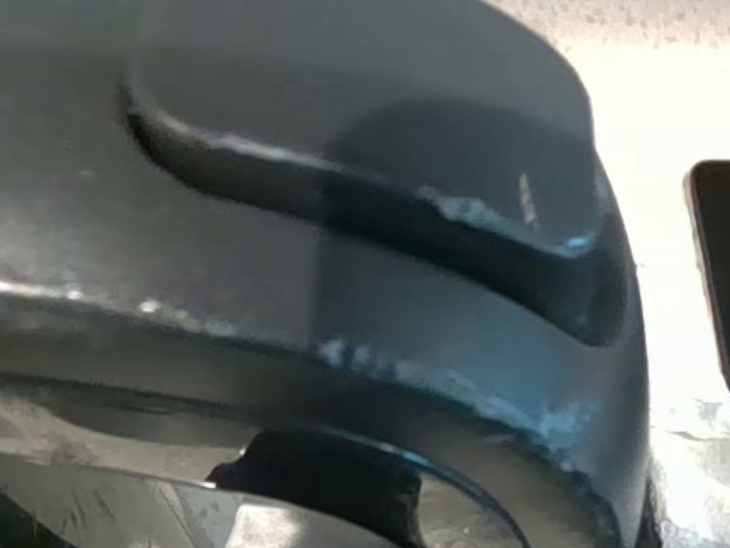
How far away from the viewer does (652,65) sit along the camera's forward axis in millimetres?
395

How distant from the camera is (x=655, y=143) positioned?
14.88 inches

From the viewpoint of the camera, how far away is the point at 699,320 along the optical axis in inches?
12.99

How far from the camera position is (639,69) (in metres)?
0.396
